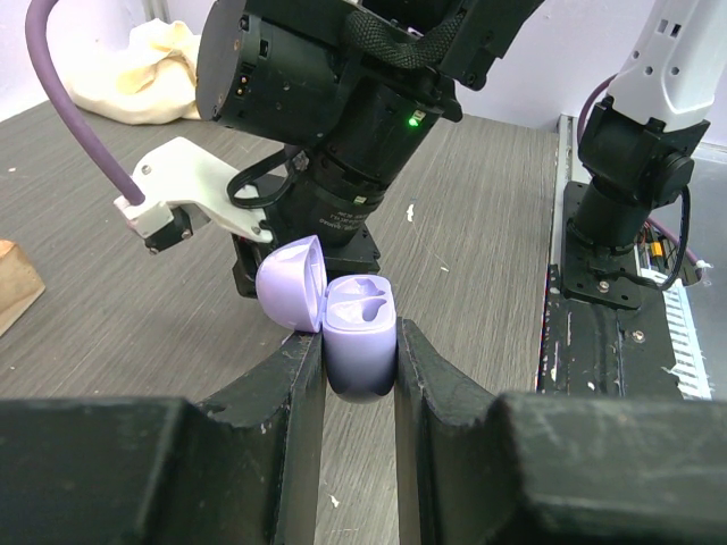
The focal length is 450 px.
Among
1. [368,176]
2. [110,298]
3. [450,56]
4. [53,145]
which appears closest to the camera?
[450,56]

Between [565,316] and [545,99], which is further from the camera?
[545,99]

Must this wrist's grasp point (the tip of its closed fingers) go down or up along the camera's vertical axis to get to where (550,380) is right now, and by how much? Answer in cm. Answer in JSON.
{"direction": "down", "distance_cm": 6.6}

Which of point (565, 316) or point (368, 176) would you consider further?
point (565, 316)

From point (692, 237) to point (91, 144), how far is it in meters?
0.567

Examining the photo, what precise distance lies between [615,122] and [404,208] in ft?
0.704

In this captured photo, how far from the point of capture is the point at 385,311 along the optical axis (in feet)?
0.391

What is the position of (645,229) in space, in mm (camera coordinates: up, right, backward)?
(49, 312, -487)

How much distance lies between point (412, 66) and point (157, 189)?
139 mm

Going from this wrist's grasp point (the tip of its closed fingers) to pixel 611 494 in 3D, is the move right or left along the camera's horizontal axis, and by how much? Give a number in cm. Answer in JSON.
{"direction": "right", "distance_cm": 1.9}

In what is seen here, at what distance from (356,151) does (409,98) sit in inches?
1.47

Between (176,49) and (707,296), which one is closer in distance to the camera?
(707,296)

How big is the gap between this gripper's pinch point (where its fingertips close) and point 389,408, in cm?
19.0

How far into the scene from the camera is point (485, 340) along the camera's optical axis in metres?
0.369

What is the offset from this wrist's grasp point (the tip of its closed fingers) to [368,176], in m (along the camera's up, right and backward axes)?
(0.069, 0.005, -0.090)

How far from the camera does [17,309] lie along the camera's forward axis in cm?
35.4

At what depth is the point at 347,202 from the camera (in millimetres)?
250

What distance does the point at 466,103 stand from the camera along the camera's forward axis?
728mm

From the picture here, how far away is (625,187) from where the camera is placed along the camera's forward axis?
0.386m

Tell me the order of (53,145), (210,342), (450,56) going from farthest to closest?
(53,145) → (210,342) → (450,56)

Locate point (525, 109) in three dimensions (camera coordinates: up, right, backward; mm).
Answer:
(264, 259, -708)

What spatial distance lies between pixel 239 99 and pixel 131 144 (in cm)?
45.7

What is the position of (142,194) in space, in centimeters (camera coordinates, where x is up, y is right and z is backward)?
(4.0, -11.0, -22.0)

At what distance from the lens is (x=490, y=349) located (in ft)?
1.188

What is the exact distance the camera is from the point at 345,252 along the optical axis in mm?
281

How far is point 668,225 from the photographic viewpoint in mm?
501

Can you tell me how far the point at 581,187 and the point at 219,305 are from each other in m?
0.435
